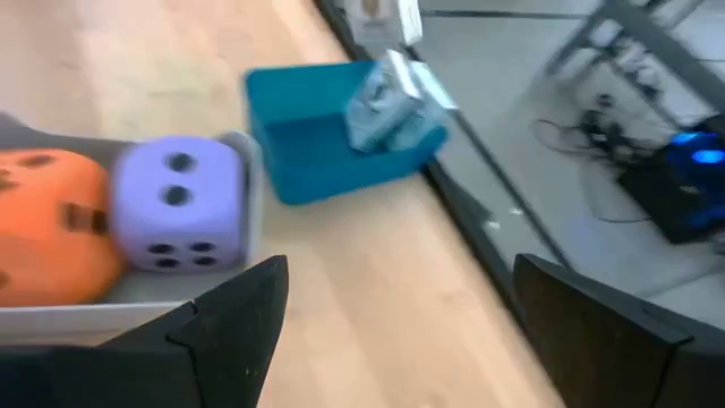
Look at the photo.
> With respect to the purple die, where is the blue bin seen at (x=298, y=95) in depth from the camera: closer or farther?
farther
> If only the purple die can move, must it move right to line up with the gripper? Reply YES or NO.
YES
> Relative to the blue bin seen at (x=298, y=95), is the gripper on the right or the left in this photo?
right
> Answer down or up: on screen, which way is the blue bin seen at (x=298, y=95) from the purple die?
up
